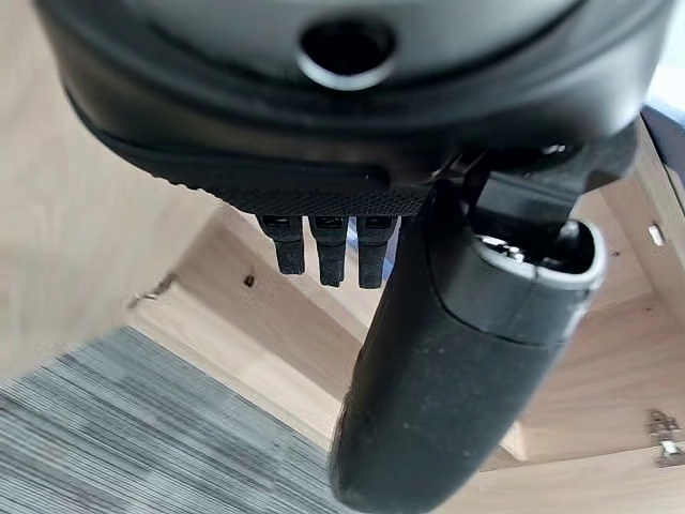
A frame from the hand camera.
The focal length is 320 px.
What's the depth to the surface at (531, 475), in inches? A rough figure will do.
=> I'd estimate 25 inches.
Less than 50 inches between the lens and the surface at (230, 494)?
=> Yes
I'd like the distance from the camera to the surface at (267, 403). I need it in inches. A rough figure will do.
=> 28 inches.
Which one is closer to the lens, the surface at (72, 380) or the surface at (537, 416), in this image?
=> Pretty sure it's the surface at (72, 380).
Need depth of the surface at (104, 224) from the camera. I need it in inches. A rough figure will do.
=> Its depth is about 10 inches.
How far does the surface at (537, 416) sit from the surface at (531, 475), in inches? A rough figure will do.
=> That's roughly 5 inches.
